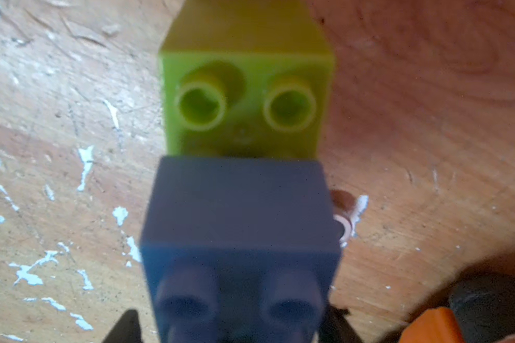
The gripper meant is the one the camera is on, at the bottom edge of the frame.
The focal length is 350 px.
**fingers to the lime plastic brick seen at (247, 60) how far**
Around 7.1cm, I'd say.

